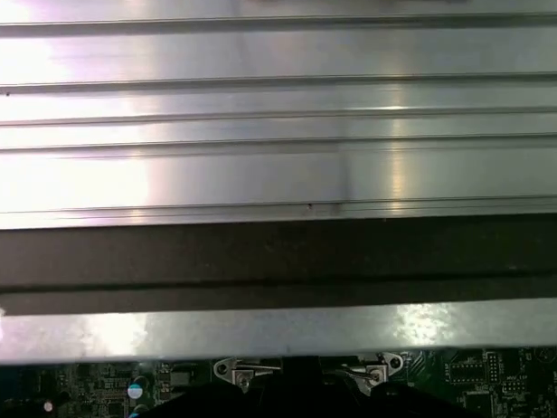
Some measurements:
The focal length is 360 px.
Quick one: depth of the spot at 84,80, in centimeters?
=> 21.8 centimeters
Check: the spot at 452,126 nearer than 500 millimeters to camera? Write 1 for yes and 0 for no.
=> 1
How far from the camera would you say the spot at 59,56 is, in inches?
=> 8.6 inches
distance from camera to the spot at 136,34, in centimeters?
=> 22.1 centimeters
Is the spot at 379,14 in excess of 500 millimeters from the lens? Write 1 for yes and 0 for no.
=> 0
